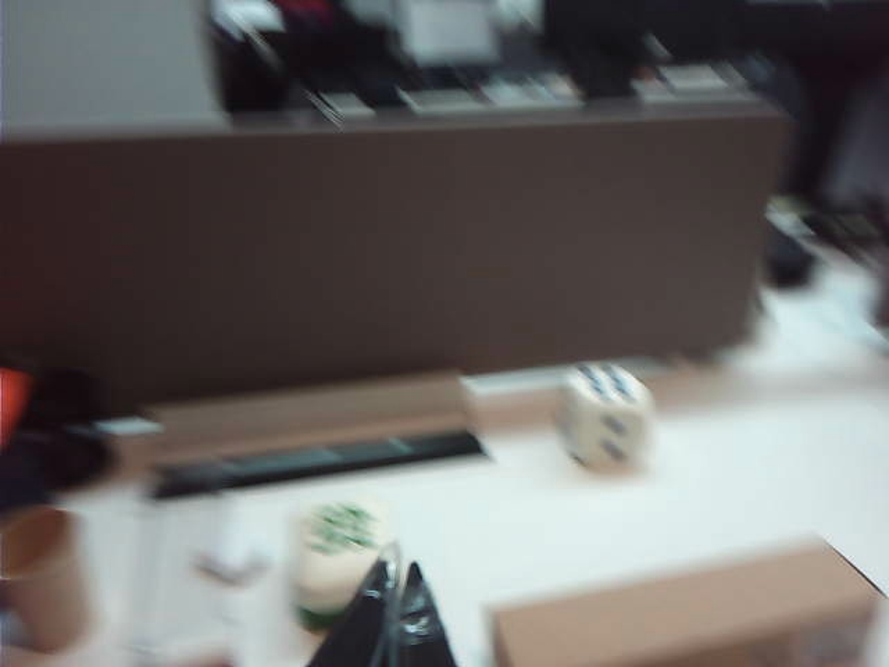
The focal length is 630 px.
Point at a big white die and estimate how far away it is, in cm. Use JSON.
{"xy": [606, 416], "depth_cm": 67.1}
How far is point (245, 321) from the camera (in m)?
0.72
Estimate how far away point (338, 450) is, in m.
0.73
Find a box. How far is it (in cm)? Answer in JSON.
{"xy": [798, 607], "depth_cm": 45.3}
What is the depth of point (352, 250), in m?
0.70
